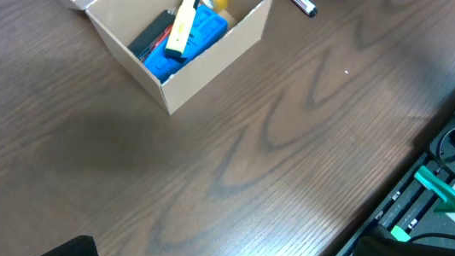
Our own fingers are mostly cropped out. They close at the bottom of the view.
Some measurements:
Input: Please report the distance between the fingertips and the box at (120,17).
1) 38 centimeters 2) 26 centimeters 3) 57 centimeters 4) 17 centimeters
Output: 1
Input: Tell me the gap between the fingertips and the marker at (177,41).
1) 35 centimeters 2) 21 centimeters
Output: 1
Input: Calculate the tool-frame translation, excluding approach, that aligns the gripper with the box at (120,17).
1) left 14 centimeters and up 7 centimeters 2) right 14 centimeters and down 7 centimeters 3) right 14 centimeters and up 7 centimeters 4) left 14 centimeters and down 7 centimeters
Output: 1
